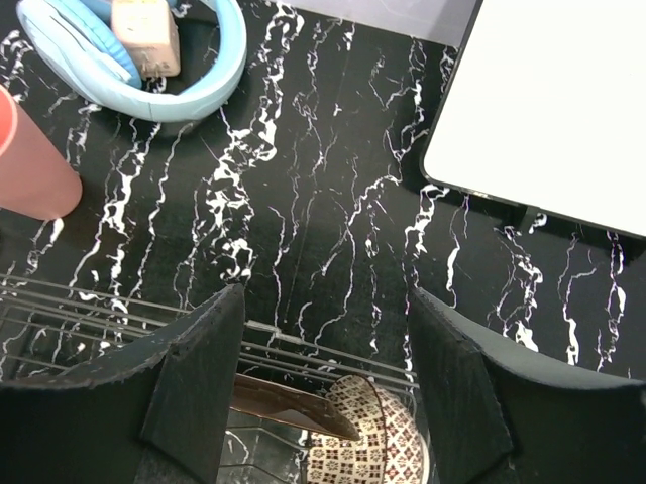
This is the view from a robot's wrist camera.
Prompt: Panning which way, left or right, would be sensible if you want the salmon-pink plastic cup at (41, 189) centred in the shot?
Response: Left.

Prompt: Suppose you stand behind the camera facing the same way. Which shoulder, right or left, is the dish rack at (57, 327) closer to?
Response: Left.

